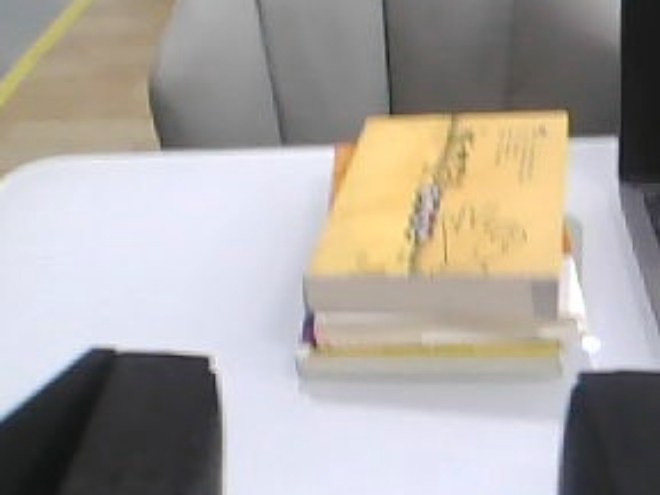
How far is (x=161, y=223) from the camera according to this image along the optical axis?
828mm

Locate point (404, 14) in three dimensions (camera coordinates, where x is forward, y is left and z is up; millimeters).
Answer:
(1144, -76, 240)

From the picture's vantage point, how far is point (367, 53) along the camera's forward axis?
1.150 meters

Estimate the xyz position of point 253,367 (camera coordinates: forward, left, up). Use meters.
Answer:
(0.676, 0.045, -0.071)

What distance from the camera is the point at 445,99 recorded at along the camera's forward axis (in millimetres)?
1163

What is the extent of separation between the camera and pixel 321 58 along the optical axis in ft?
3.740

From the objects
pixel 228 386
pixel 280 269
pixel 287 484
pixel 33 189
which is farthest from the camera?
pixel 33 189

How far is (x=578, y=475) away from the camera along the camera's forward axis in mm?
104

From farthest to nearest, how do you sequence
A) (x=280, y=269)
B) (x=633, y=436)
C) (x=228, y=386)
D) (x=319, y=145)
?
(x=319, y=145), (x=280, y=269), (x=228, y=386), (x=633, y=436)

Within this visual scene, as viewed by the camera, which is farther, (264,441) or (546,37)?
(546,37)

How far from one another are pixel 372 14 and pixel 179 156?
32.3 centimetres

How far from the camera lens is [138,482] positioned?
0.314 feet

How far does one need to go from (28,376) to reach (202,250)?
15.6cm

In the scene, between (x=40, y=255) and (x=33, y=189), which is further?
(x=33, y=189)

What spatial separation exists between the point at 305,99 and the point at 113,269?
1.378 feet

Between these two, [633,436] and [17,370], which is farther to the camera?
[17,370]

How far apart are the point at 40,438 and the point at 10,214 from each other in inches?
31.25

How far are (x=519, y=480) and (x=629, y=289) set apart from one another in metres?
0.186

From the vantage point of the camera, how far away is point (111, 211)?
847 mm

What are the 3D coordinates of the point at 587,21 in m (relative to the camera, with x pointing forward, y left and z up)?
(1.044, -0.245, 0.214)

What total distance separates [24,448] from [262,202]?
751mm

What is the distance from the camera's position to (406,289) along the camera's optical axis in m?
0.632

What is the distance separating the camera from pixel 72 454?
0.099 meters
